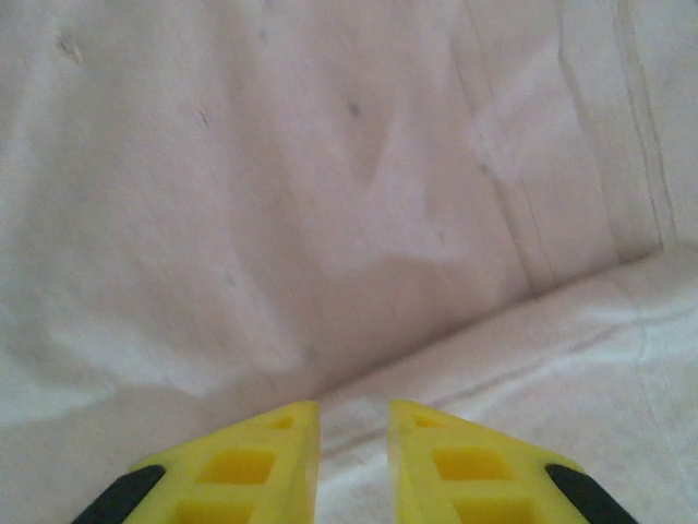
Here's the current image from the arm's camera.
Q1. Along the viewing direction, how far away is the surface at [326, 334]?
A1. Roughly 11.4 centimeters from the viewpoint.

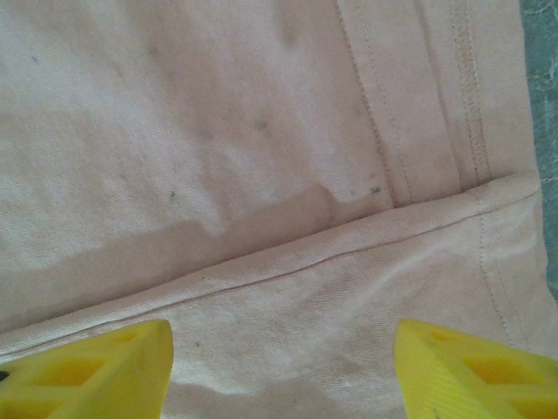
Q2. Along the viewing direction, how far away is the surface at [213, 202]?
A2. Roughly 12.4 centimeters from the viewpoint.

